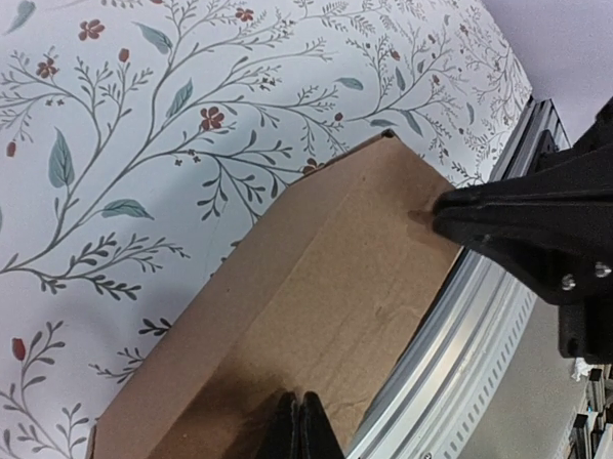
Between the surface at [433, 457] and the surface at [67, 226], the greater distance from the camera belongs to the surface at [433, 457].
Taking depth into account, the surface at [81, 144] and the surface at [67, 226] are 4.3 cm apart.
Seen from the camera, the surface at [173, 79] lies at a depth of 18.1 cm.
The picture puts the surface at [524, 34] at a depth of 44.3 cm.
The picture puts the surface at [92, 47] at a depth of 15.7 cm.
Of the surface at [81, 144] and the surface at [417, 433], the more remote from the camera is the surface at [417, 433].
